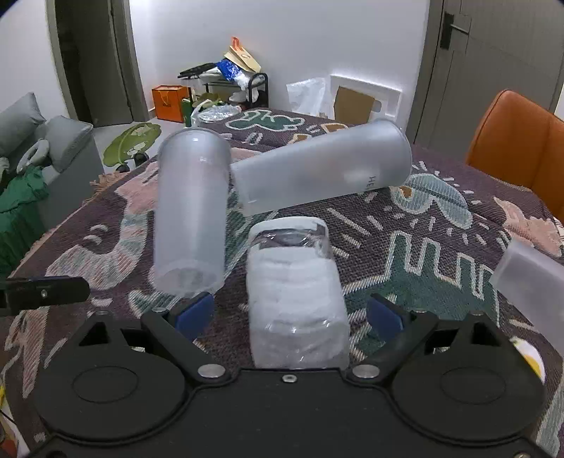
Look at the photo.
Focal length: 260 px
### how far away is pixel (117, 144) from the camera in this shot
roughly 1954 millimeters

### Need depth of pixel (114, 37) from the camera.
roughly 1555 millimeters

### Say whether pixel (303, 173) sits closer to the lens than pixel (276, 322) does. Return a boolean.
false

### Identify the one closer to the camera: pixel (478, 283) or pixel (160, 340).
pixel (160, 340)

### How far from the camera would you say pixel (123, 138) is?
roughly 2025 millimeters

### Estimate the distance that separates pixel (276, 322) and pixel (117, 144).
roughly 2548 millimeters

